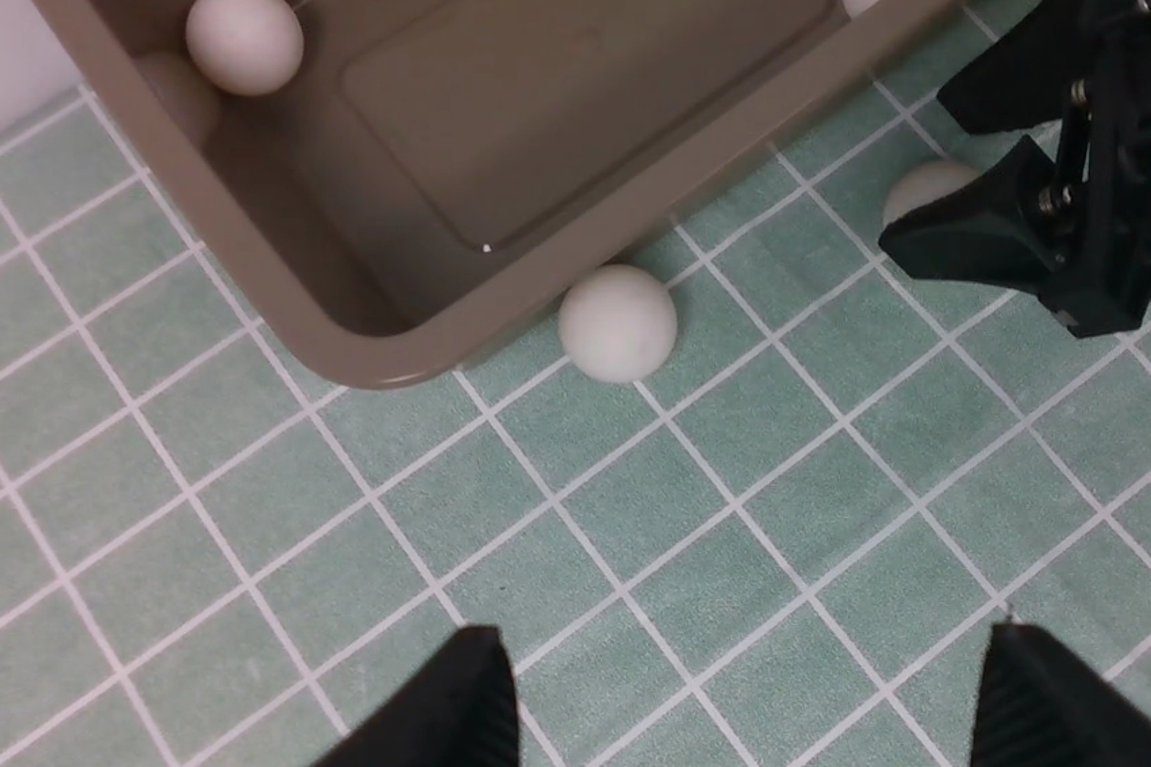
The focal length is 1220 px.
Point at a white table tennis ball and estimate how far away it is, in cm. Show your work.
Position in the image: (919, 180)
Endpoints: (883, 206), (965, 164)
Apparent size = sqrt((965 - 883)^2 + (206 - 164)^2) = 92 px
Real size: about 3.2 cm
Depth = focal length * real size / apparent size = 1220 * 3.2 / 92 = 42.4 cm
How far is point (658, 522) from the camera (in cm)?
41.2
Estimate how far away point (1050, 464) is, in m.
0.417
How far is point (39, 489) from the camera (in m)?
0.417
